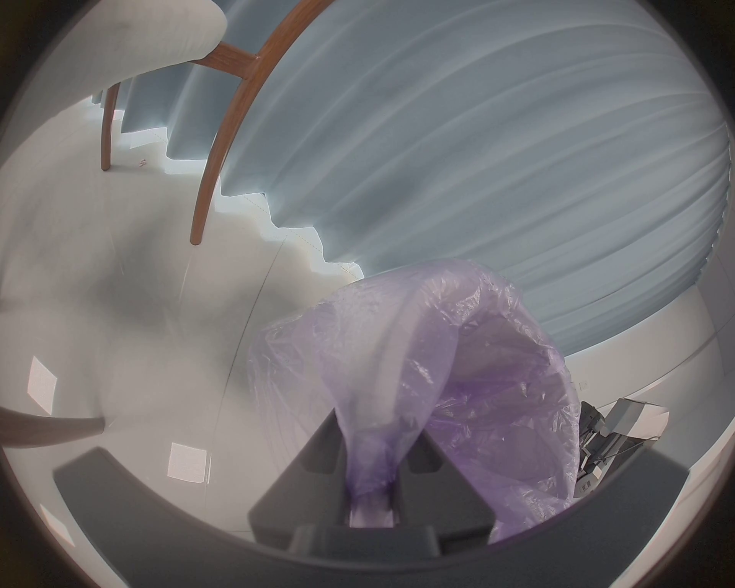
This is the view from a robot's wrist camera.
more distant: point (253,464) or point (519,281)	point (519,281)
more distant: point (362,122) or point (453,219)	point (453,219)
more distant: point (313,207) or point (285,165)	point (313,207)
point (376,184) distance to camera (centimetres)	48.0
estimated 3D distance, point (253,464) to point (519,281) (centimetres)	99.7
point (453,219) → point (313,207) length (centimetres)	41.1
